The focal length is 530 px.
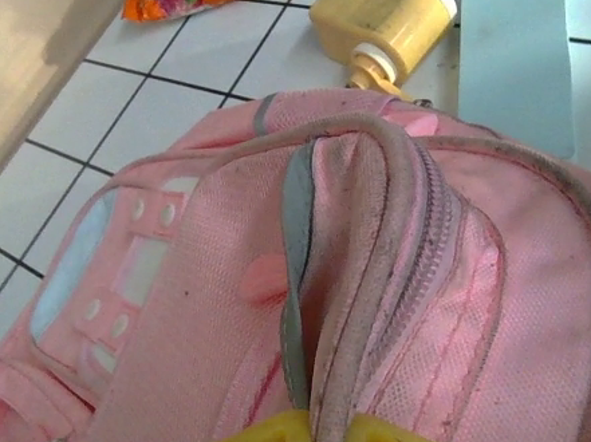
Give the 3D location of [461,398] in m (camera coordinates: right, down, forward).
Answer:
(0.029, 0.031, 0.091)

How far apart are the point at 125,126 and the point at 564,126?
0.349 metres

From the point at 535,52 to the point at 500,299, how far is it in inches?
10.79

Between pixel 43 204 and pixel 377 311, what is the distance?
1.460ft

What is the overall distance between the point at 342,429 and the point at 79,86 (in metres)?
0.522

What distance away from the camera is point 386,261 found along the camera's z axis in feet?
0.297

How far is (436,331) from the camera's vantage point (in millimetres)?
96

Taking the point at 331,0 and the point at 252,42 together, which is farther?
the point at 252,42

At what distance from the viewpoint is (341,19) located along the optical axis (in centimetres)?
36.5

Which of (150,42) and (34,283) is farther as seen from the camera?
(150,42)

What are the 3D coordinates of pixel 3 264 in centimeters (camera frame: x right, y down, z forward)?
(-24.7, 3.7, 44.8)

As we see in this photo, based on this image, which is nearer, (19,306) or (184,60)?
(19,306)

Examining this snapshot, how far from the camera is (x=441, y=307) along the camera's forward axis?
99 mm

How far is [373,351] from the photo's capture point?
3.41 inches

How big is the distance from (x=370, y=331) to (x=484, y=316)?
2.6 centimetres

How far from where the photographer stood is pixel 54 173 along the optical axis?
479 millimetres

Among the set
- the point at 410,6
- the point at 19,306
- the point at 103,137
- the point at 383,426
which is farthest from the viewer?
the point at 103,137

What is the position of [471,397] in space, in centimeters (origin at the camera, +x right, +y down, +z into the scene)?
(3.1, 3.1, 9.0)

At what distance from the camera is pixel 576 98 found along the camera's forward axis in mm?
323

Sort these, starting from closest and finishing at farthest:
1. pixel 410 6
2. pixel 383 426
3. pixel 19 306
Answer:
pixel 383 426
pixel 410 6
pixel 19 306

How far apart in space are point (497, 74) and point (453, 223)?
25.6 cm

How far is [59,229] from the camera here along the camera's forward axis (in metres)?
0.440

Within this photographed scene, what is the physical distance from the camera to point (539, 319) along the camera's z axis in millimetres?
93
